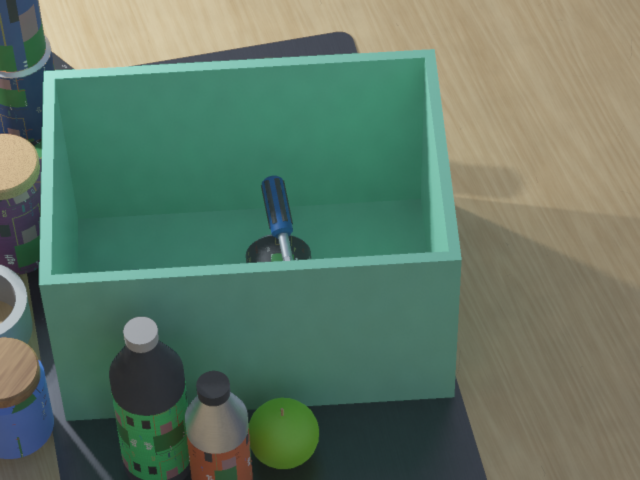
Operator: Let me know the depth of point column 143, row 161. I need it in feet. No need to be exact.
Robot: around 7 ft
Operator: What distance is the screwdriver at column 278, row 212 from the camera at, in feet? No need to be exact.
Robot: around 7 ft
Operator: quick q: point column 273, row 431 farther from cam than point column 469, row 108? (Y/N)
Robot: N
